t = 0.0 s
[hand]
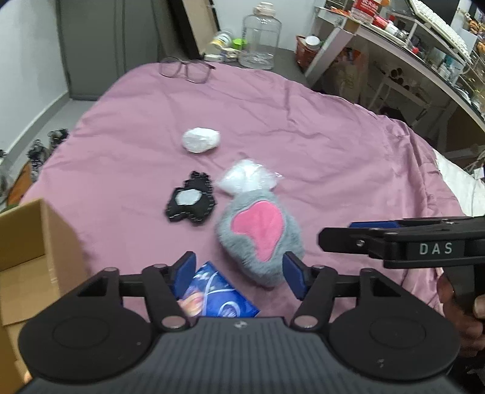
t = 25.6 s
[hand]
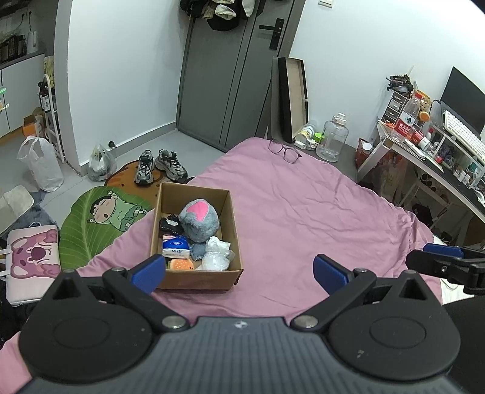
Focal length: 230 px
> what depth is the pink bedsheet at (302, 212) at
That's 63.4 centimeters.
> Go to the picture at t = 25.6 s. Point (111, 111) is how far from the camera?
Depth: 116.4 centimeters.
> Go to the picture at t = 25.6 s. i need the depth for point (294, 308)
It's 40.7 centimeters away.
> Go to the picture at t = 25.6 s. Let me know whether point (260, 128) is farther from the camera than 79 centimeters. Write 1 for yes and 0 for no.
1
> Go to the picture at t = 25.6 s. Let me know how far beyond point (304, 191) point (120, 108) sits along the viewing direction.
Around 50.6 centimeters, I think.
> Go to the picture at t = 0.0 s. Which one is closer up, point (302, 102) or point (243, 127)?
Closer: point (243, 127)
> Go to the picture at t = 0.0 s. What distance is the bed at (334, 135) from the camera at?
Roughly 40.3 centimeters from the viewpoint.
